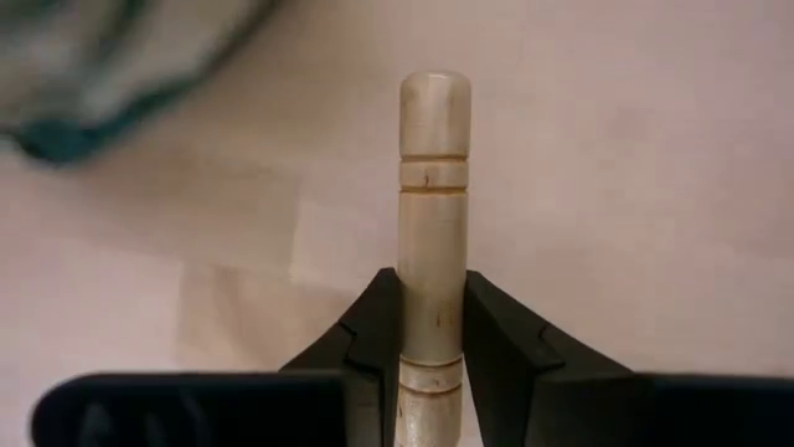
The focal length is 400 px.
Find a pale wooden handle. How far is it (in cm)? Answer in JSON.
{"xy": [437, 91], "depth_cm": 9.2}
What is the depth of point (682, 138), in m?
0.15
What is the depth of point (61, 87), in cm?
18.0
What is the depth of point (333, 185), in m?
0.17
